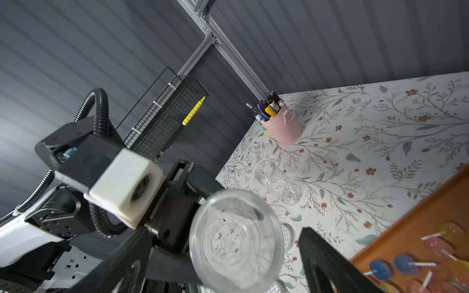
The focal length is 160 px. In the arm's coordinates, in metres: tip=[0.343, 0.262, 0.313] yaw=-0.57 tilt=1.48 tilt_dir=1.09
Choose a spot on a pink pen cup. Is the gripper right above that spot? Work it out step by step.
Pink pen cup: pixel (284, 126)
Going straight down, the gripper lands at: (228, 237)
Error right in the picture ≈ 0.031 m
Error up in the picture ≈ 0.388 m
Picture right, in the arm's axes = (cos(yaw), sin(yaw)) = (cos(-0.57), sin(-0.57)) = (0.842, -0.540)
Picture up, in the arm's axes = (-sin(yaw), cos(yaw)) = (0.540, 0.842)
Move = error right × picture right + error up × picture up = 0.031 × (0.842, -0.540) + 0.388 × (0.540, 0.842) = (0.236, 0.310) m
New position = tip + move = (0.343, 0.262) + (0.236, 0.310) = (0.579, 0.572) m
Length of the move = √(0.236² + 0.310²) = 0.390 m
Lined up (within 0.02 m)? 0.390 ≥ 0.02, so no
